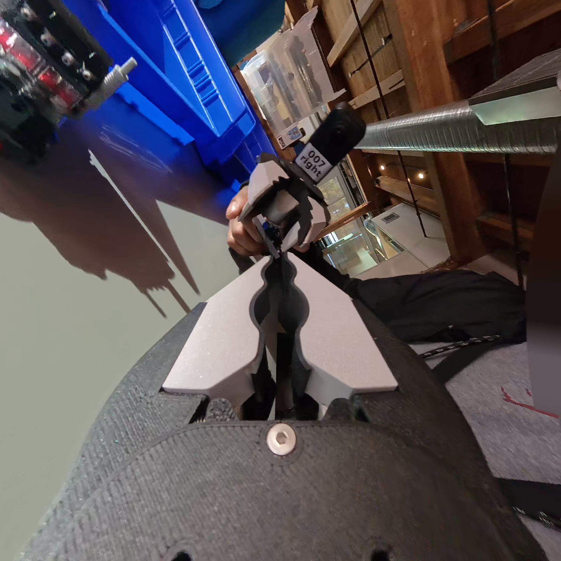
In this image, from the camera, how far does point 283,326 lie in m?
0.350

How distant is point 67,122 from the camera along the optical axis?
16.1cm

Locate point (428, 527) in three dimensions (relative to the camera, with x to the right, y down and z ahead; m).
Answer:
(0.025, 0.041, 0.039)

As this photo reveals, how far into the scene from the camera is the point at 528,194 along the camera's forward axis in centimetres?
300.4

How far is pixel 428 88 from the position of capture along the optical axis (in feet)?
9.908

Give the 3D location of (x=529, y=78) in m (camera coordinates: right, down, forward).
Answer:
(1.542, -1.251, 1.457)

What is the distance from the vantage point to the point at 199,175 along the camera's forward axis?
0.338m

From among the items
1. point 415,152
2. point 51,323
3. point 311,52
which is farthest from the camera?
point 415,152

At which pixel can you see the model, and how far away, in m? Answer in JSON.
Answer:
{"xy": [30, 60], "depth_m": 0.109}

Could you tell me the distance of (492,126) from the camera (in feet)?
6.297

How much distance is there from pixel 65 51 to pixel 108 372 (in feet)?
0.517

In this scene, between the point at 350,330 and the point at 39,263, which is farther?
the point at 39,263

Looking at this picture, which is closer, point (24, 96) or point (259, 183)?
point (24, 96)

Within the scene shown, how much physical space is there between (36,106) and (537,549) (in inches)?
8.18

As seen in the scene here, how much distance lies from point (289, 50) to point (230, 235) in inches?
68.09

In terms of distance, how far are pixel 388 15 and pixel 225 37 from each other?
3964 mm

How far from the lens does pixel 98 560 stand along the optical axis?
0.120 ft

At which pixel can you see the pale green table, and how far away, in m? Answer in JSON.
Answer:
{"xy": [60, 318], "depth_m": 0.104}

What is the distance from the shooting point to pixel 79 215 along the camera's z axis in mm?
136
